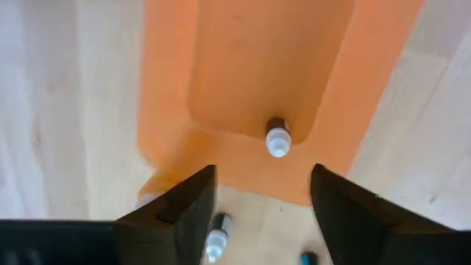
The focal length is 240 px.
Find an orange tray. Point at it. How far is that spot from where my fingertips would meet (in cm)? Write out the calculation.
Where the fingertips would meet: at (259, 176), depth ≈ 11.0 cm
Orange tray: at (252, 61), depth ≈ 18.4 cm
Ahead = object depth − fingertip depth = 18.4 − 11.0 = 7.4 cm
Right of the fingertips ≈ 0.2 cm
Down from the fingertips ≈ -7.6 cm
Distance = √(ahead² + right² + down²) = √(7.4² + 0.2² + (-7.6)²) = 10.6 cm
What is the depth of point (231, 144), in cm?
21.2
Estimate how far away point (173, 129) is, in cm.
21.2
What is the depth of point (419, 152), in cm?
19.7
